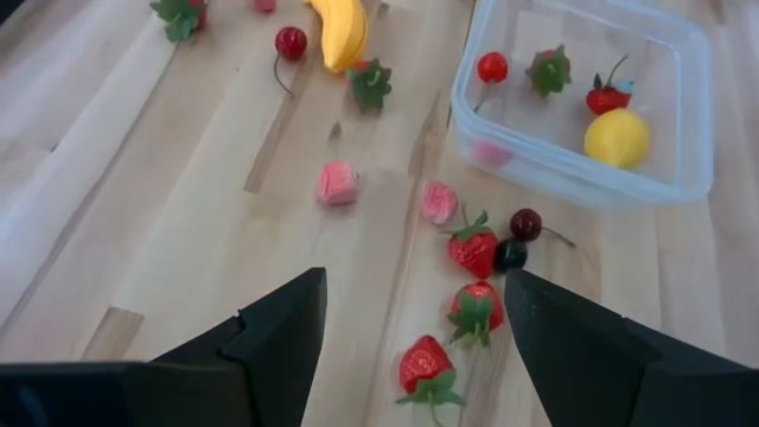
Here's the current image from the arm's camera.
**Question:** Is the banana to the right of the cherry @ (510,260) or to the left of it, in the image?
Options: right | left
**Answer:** left

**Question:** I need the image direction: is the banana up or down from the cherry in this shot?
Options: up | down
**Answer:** up

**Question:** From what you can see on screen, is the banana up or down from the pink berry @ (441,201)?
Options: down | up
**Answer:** up

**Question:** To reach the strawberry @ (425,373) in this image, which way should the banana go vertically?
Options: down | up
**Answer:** down

